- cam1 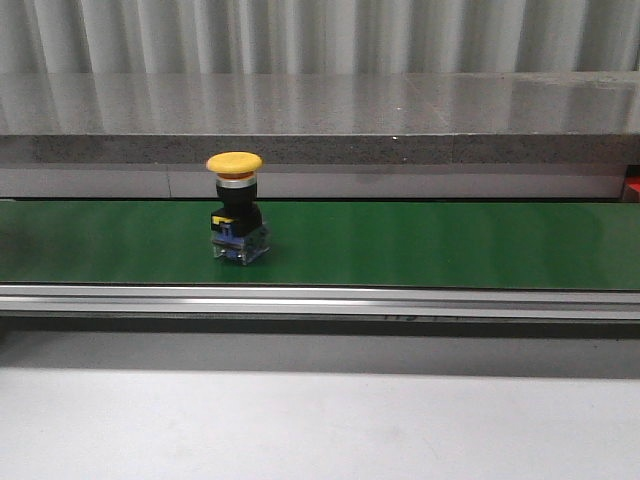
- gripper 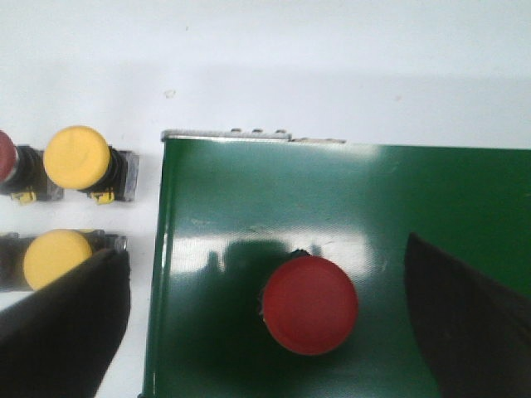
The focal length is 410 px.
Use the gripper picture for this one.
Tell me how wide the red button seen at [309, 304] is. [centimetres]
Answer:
3.5
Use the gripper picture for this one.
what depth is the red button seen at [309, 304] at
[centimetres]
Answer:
14.8
